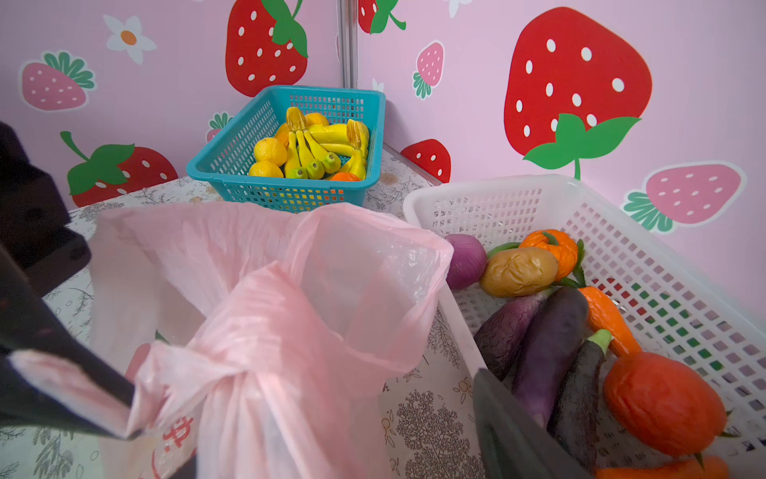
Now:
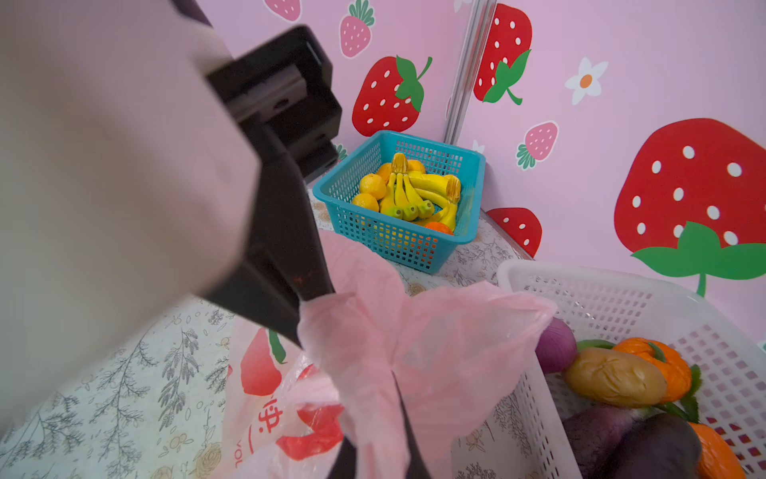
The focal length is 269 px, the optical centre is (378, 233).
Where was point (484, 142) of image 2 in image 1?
[382, 79]
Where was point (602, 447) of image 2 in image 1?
[514, 335]
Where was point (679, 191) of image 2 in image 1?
[549, 86]
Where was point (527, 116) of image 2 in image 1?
[414, 40]
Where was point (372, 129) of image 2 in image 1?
[257, 87]
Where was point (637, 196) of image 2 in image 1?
[519, 101]
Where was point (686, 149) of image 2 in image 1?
[549, 42]
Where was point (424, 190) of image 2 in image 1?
[330, 144]
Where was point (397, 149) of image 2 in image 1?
[292, 104]
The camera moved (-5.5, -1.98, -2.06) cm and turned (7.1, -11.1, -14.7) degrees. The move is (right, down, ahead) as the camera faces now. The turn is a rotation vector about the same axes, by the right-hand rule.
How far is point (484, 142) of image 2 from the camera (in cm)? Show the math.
Same point in image 1: (382, 79)
Lens distortion: small, but non-square pixels can throw off triangulation
Depth by eye ≈ 65.2 cm
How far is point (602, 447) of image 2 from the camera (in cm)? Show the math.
Same point in image 1: (514, 335)
Lens distortion: small, but non-square pixels can throw off triangulation
Depth by eye ≈ 25.4 cm
